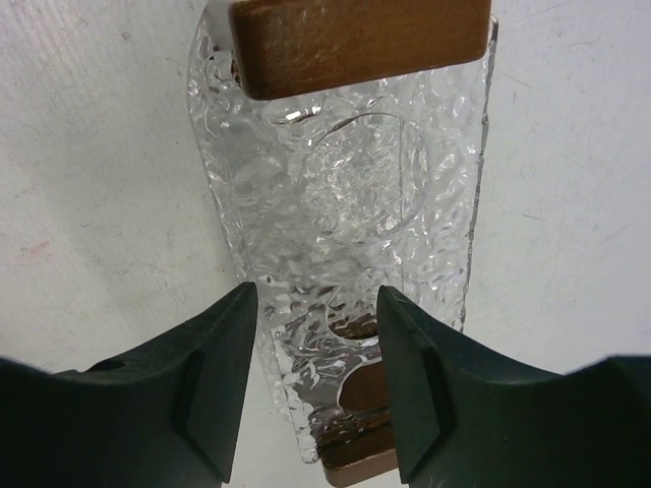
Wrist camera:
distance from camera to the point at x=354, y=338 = 0.15 metres.
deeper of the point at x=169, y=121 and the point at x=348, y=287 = The point at x=169, y=121.
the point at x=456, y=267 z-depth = 0.15 metres.
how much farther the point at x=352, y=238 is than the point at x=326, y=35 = 0.04 metres.
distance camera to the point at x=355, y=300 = 0.14 metres.
